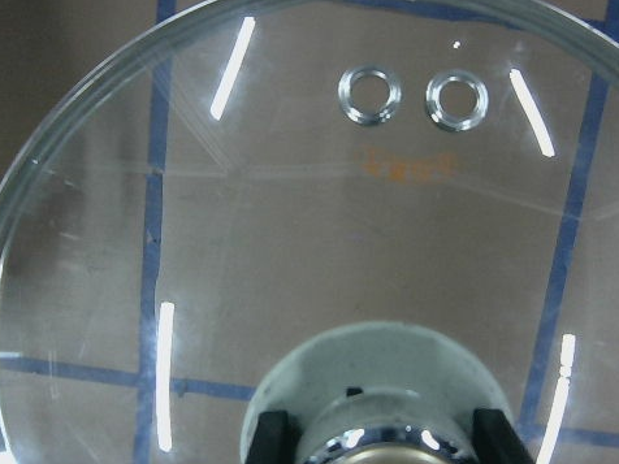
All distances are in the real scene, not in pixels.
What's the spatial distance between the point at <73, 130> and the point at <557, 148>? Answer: 24.5 cm or so.
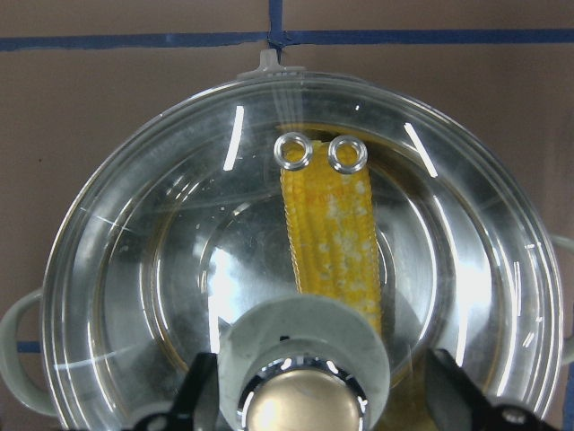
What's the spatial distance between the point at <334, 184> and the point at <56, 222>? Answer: 23.0 cm or so.
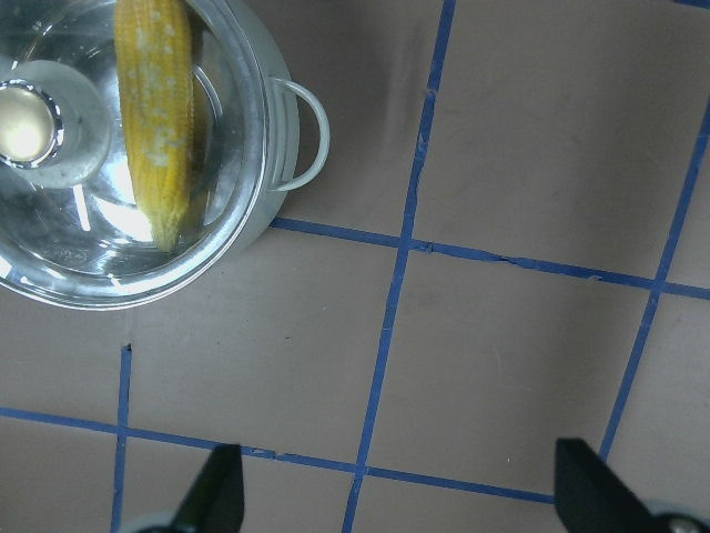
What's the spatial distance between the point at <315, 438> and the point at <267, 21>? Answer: 38.7 cm or so.
